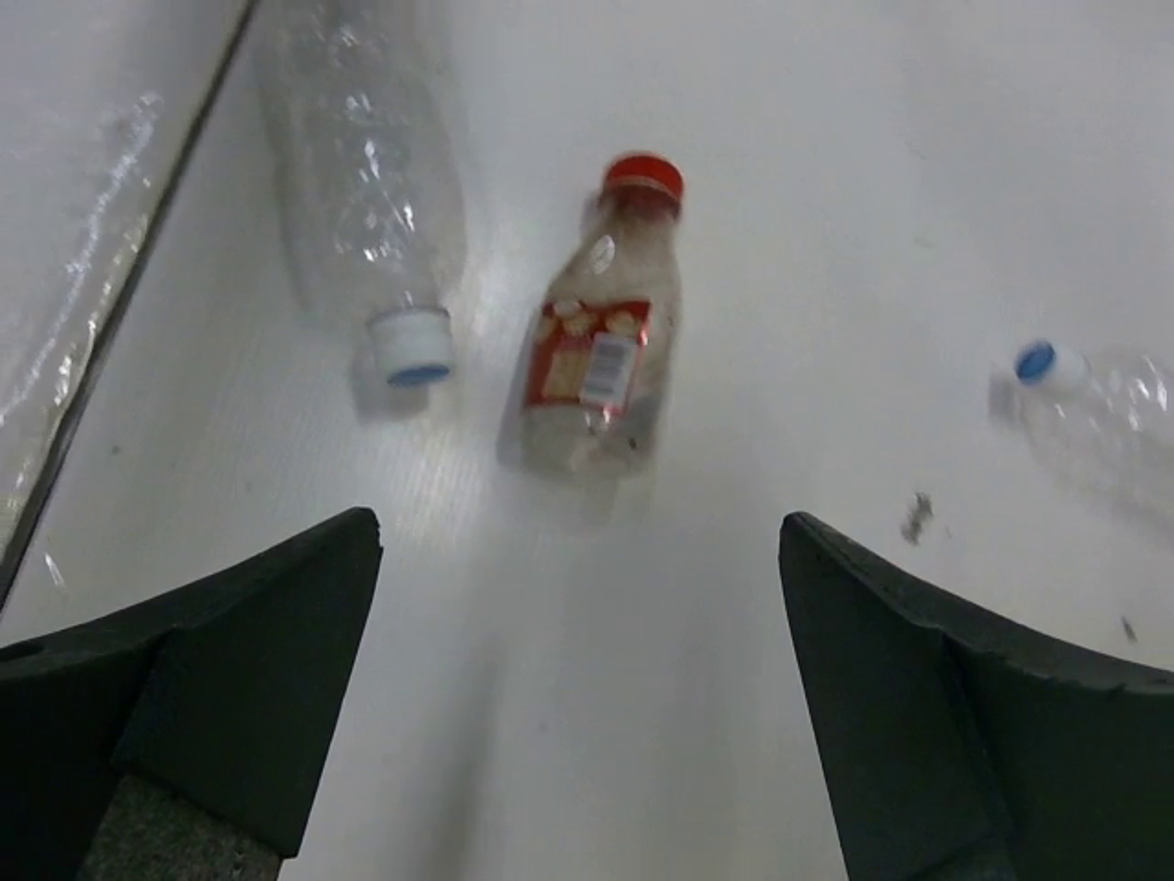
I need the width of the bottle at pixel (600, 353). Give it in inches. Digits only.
2.3

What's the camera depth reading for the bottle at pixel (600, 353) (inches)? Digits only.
11.3

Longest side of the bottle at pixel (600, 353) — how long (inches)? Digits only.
5.9

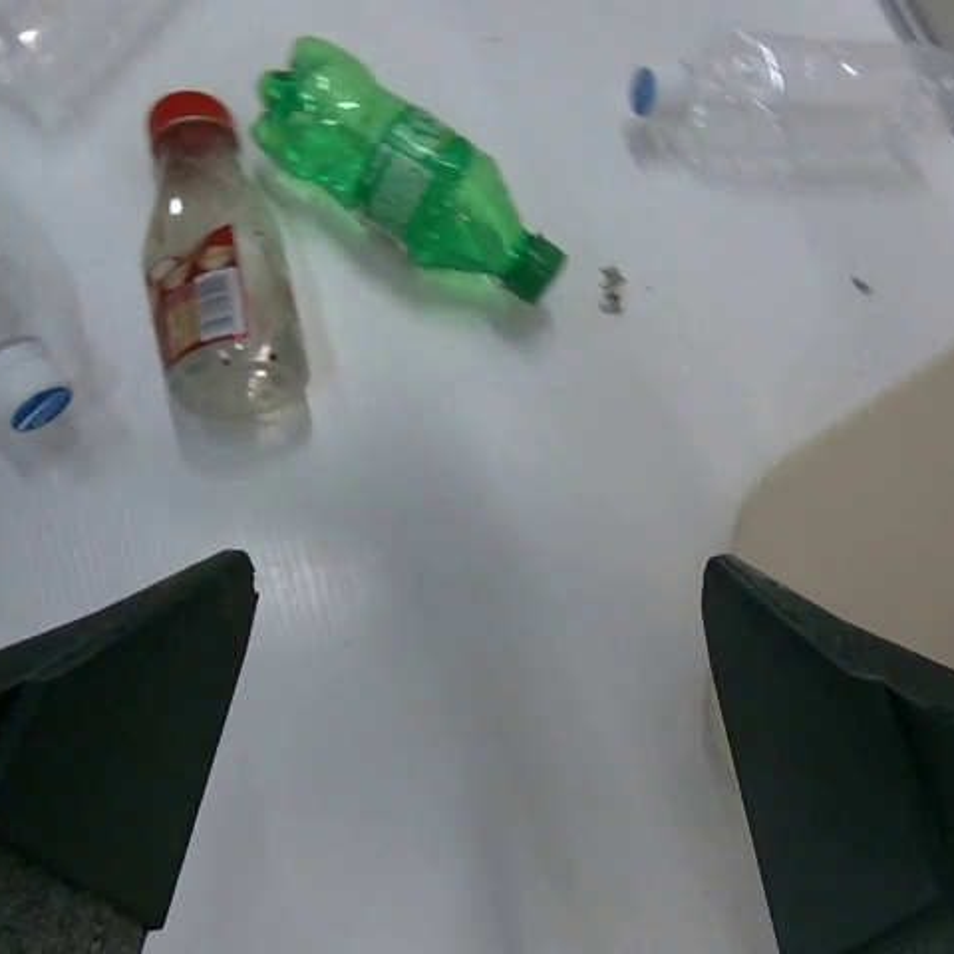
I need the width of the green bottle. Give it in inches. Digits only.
2.1

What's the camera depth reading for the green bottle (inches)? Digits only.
13.9

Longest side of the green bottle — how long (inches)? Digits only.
6.4

